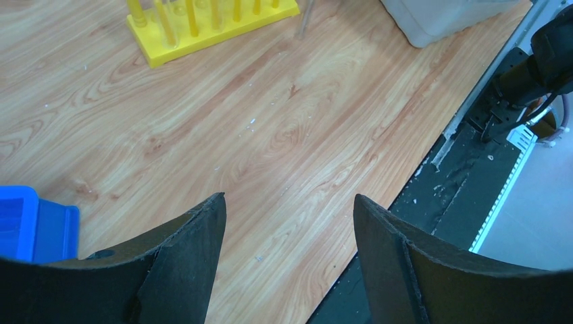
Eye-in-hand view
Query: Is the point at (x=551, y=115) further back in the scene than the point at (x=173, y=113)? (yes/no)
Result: Yes
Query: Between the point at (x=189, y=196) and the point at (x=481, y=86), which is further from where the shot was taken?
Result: the point at (x=481, y=86)
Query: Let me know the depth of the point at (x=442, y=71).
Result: The point at (x=442, y=71) sits about 18.7 inches away.
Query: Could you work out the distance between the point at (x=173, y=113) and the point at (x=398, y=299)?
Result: They're about 13.8 inches apart.
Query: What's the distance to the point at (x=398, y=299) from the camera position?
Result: Depth: 3.5 inches.
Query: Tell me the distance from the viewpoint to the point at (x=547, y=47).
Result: I'd estimate 14.6 inches.
